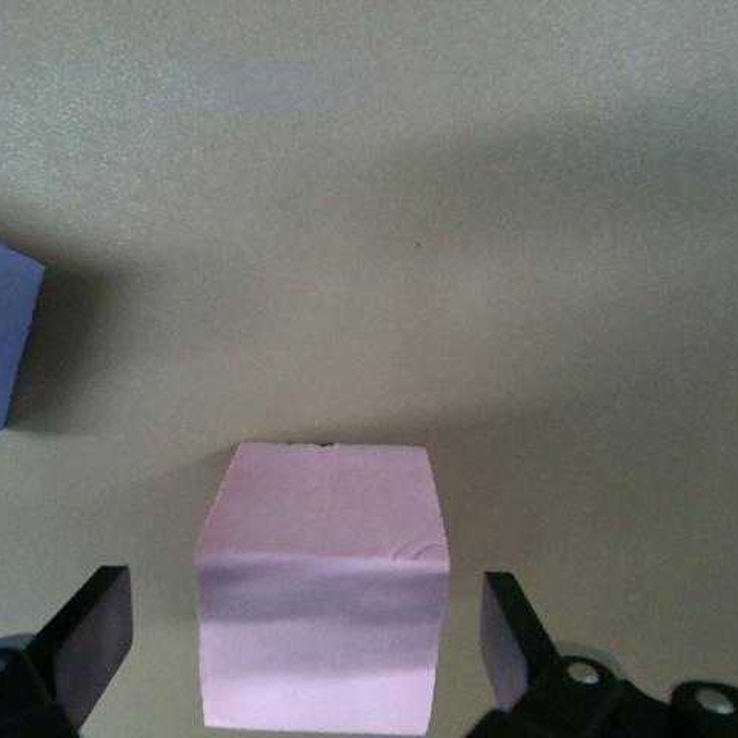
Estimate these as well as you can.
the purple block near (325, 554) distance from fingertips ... 3.7 cm
